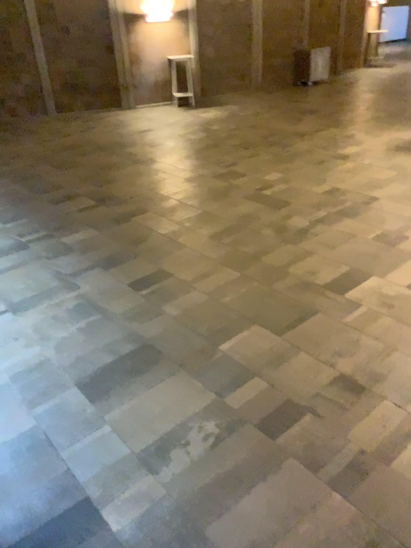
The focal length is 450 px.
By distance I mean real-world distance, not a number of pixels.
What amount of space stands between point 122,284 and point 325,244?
201 centimetres

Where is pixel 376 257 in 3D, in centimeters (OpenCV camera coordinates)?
(159, -10, 418)

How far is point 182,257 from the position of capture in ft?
14.4

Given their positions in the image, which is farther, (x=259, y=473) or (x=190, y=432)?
(x=190, y=432)

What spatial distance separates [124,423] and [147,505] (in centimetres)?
54

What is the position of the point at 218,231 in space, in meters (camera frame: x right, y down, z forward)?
(0.15, -0.40, 4.86)

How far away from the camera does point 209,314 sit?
3.53 meters

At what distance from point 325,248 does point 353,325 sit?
1.25m

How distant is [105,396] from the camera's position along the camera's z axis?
2812mm

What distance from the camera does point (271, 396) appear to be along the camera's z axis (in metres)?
2.74

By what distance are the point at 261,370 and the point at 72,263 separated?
231 cm

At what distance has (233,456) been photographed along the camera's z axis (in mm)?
2381

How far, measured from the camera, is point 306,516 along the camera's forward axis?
2.06 meters

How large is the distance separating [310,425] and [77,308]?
82.3 inches

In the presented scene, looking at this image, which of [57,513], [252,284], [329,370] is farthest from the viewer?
[252,284]

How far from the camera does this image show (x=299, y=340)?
3189mm

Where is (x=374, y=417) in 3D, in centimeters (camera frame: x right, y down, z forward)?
(96, 84, 254)

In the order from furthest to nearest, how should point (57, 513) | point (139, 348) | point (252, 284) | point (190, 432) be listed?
1. point (252, 284)
2. point (139, 348)
3. point (190, 432)
4. point (57, 513)

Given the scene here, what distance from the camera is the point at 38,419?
2666mm

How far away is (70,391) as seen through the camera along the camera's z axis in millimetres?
2861

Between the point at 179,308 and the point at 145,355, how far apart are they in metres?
0.60

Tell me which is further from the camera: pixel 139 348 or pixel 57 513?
pixel 139 348
